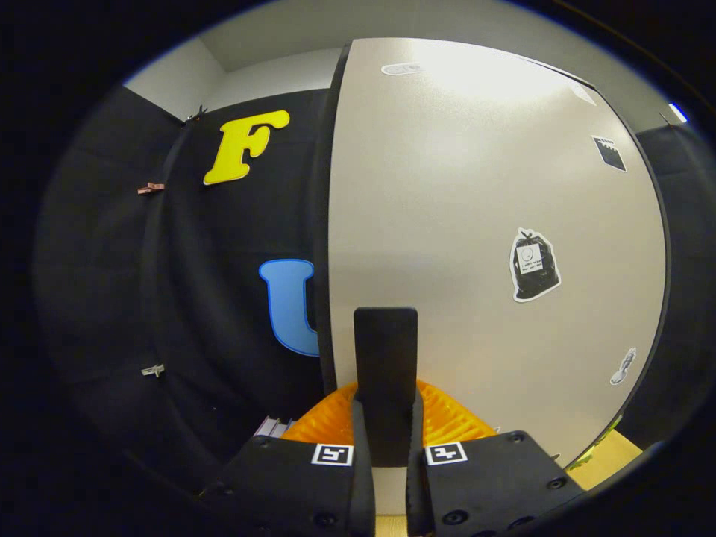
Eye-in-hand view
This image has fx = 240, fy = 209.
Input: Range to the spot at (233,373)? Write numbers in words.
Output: Sixty-nine centimetres
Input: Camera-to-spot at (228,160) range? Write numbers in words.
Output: Sixty-six centimetres
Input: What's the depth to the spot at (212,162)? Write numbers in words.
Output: Sixty-seven centimetres
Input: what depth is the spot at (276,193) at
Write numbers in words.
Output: Sixty-six centimetres
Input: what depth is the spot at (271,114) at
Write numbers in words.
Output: Sixty-four centimetres
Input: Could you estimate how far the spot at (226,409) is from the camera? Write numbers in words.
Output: Sixty-eight centimetres
